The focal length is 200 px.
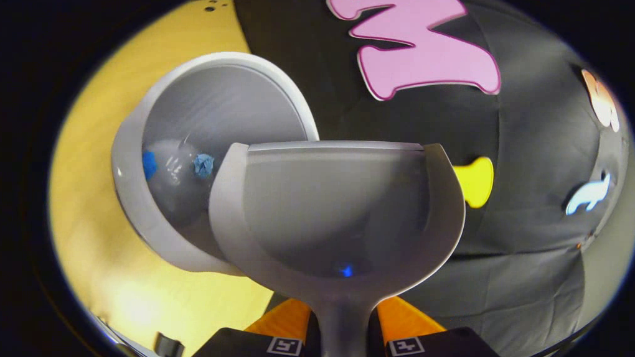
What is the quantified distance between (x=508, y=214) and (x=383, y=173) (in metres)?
0.517

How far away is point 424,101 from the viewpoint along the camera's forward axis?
0.335 m

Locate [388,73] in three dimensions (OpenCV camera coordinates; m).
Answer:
(0.133, -0.248, 0.333)

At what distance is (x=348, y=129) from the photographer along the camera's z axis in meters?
0.463

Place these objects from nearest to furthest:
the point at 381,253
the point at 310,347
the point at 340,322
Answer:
the point at 310,347
the point at 340,322
the point at 381,253

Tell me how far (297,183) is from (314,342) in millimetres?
137

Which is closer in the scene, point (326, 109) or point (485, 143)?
point (485, 143)

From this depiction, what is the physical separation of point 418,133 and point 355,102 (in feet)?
0.515

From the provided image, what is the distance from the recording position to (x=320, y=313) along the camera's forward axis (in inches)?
3.45

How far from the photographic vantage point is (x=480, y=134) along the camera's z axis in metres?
0.309

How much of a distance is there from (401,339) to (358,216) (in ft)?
0.377

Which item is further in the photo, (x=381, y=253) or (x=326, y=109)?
(x=326, y=109)

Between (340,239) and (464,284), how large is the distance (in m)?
0.631

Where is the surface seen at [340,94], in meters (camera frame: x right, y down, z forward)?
(0.045, -0.217, 0.412)

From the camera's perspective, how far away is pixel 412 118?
36.9 cm

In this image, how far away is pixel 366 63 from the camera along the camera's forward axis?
1.116 ft

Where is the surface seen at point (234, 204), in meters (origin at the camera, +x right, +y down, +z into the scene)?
(-0.072, 0.023, 0.161)

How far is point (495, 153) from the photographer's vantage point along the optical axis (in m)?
0.309

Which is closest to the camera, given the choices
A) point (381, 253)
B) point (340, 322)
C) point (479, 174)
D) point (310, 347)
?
point (310, 347)

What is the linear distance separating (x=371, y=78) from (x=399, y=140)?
6.65 inches

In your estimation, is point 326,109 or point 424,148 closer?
point 424,148

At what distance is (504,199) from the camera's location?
0.346m

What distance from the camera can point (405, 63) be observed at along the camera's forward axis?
11.93 inches
